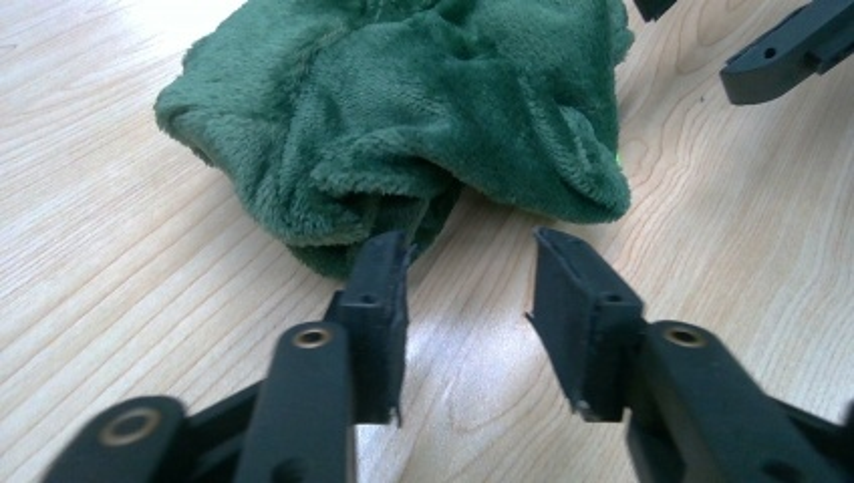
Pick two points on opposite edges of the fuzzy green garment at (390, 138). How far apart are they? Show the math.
Real size ≈ 14.2 cm
Opposite edges: (174, 138), (617, 138)
Size in the image = 617 − 174 = 443 px
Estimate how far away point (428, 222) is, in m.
0.150
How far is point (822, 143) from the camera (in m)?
0.186
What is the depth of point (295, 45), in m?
0.129
